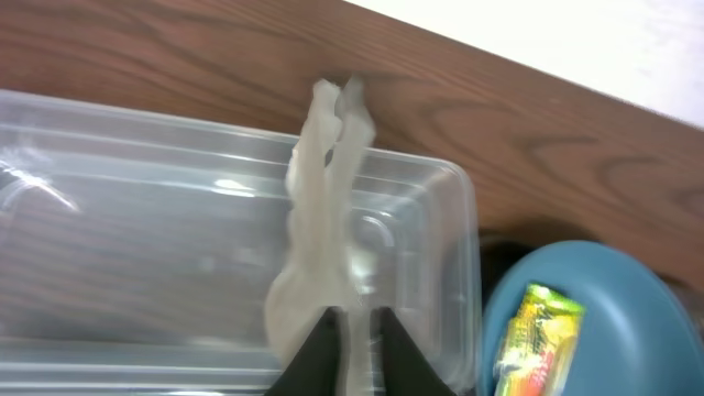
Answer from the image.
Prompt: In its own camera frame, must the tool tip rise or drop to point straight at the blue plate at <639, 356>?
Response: down

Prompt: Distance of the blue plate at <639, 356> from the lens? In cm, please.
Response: 29.9 centimetres

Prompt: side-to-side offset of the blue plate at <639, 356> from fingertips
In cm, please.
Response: right: 24.2 centimetres

